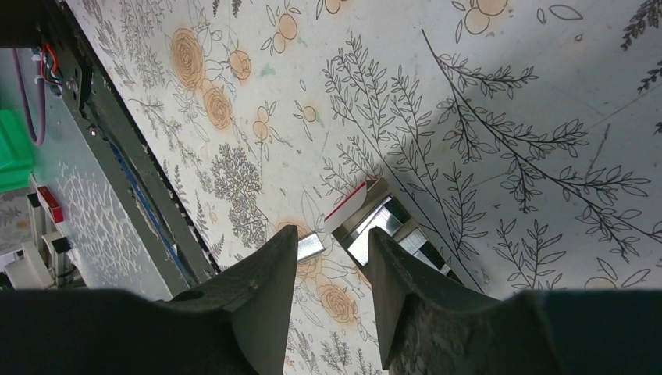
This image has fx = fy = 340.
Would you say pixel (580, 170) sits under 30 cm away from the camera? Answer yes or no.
Yes.

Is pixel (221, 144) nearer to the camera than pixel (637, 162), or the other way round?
The nearer one is pixel (637, 162).

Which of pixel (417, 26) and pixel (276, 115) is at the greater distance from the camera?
Pixel (276, 115) is further away.

